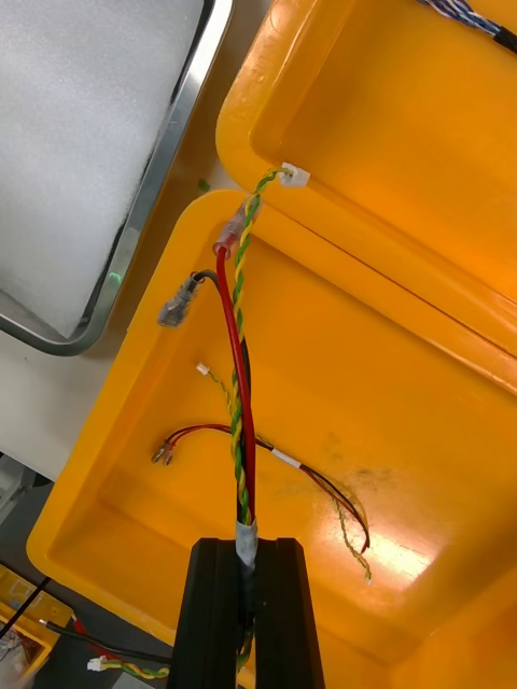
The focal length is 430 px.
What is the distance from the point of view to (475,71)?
21.4 cm

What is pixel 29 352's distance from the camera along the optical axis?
329 mm

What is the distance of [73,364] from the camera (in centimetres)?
32.6

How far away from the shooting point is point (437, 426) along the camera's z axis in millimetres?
285

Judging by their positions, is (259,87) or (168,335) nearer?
(259,87)

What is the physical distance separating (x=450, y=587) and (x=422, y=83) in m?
0.35

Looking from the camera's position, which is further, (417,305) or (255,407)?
(255,407)

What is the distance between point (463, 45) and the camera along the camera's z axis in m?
0.21

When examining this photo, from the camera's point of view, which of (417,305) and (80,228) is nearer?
(417,305)

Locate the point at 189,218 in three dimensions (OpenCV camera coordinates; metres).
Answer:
(-0.028, -0.060, 0.200)

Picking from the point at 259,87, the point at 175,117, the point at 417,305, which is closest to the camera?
the point at 259,87

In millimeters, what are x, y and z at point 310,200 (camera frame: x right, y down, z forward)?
(27, -64, 188)

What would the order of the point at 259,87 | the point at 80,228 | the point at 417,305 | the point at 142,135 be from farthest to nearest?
the point at 80,228, the point at 142,135, the point at 417,305, the point at 259,87

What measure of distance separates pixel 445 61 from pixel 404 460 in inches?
9.50

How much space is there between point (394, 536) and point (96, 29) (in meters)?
0.39

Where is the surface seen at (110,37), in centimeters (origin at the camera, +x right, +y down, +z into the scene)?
(-7.7, -17.0, 23.2)

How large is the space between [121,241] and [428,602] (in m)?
0.36

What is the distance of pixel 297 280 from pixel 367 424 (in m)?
0.11

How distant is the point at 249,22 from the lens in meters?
0.22

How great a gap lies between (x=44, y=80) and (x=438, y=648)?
1.617 feet

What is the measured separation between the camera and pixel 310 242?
195mm

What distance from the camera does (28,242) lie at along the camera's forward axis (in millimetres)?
284

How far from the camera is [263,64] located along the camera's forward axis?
0.17m
